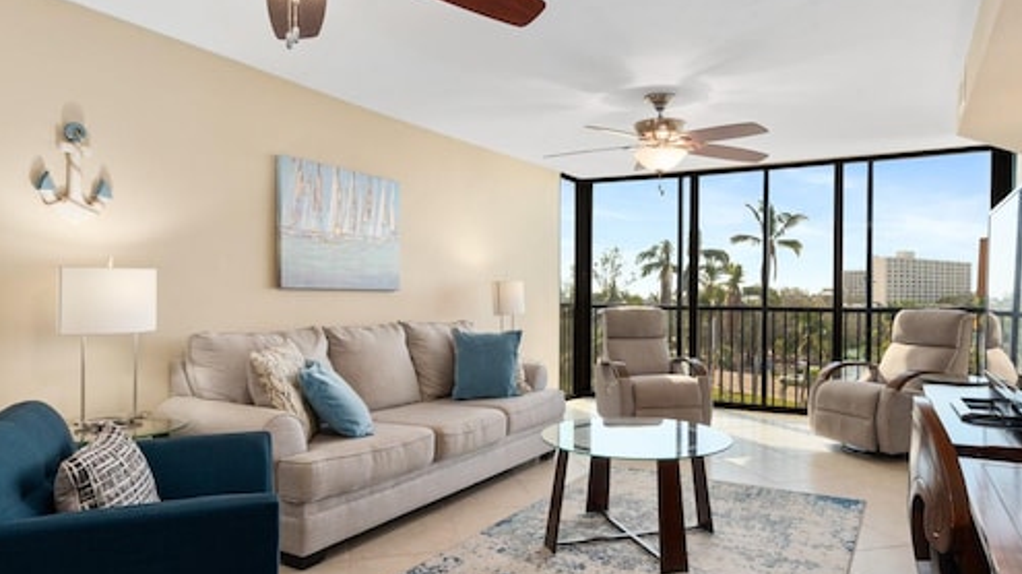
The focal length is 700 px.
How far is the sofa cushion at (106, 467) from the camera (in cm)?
197.7
